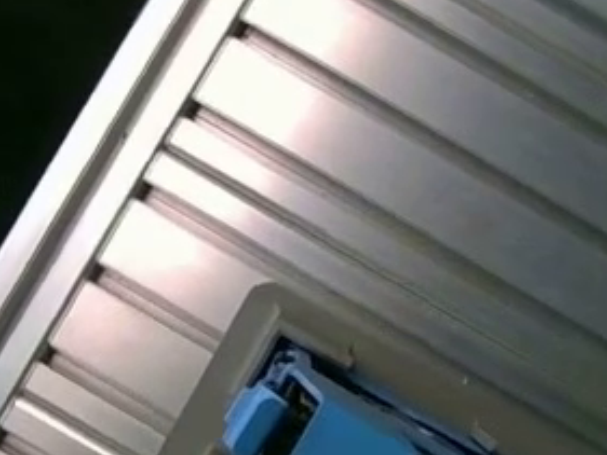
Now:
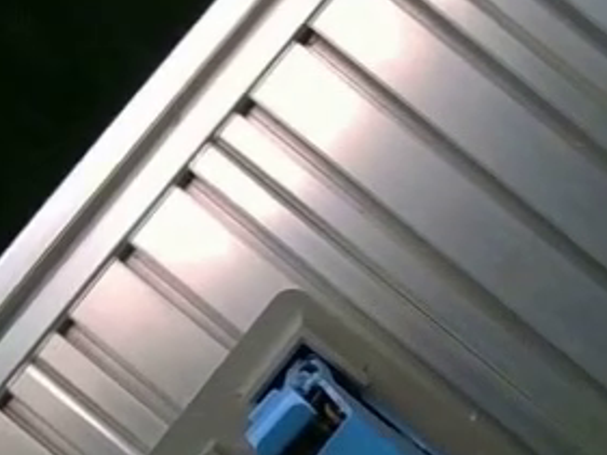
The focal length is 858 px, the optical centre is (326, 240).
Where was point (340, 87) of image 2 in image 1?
[282, 75]
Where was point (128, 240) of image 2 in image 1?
[96, 260]
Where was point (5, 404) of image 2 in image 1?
[1, 441]
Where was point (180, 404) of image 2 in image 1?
[173, 413]
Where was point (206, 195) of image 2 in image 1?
[165, 203]
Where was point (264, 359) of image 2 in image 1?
[247, 356]
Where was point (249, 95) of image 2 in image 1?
[192, 97]
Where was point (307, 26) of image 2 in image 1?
[240, 19]
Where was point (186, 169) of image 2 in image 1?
[142, 180]
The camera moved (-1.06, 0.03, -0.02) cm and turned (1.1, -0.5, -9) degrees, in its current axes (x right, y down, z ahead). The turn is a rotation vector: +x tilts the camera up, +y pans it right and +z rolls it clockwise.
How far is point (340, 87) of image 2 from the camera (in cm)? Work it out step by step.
Match in image 1: (282, 75)
Lens distortion: small
Corrected for the turn = (282, 75) rotated by (-1.1, 0.5, 9) degrees = (315, 88)
Shift in x = 315 - 340 = -25 px
Pixels from centre = 315 - 326 = -11 px
Depth = (focal length * move right - pixels from centre * move ahead) / shift = (858 * (-1.06) - (-11) * (-0.02)) / (-25) = (-909.48 - 0.22) / (-25) = -909.7 / (-25) = 36.4 cm
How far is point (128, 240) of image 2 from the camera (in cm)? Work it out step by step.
Match in image 1: (96, 260)
Lens distortion: small
Corrected for the turn = (96, 260) rotated by (-1.1, 0.5, 9) degrees = (102, 241)
Shift in x = 102 - 128 = -26 px
Pixels from centre = 102 - 326 = -224 px
Depth = (focal length * move right - pixels from centre * move ahead) / shift = (858 * (-1.06) - (-224) * (-0.02)) / (-26) = (-909.48 - 4.48) / (-26) = -913.96 / (-26) = 35.2 cm
